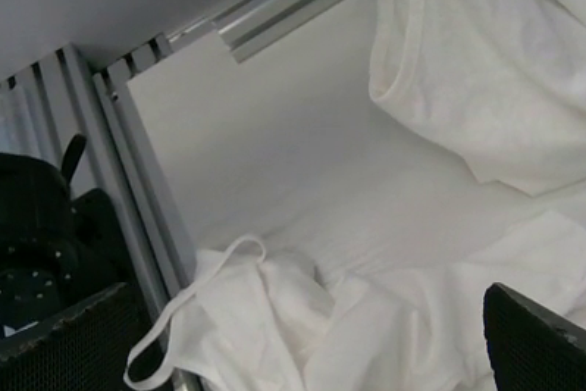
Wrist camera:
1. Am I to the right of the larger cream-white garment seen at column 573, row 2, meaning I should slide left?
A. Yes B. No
B
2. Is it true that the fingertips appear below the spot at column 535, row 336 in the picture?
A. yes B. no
B
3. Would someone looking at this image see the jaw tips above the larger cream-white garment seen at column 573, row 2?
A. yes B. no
B
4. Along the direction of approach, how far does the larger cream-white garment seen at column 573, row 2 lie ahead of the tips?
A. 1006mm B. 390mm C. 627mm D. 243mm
D
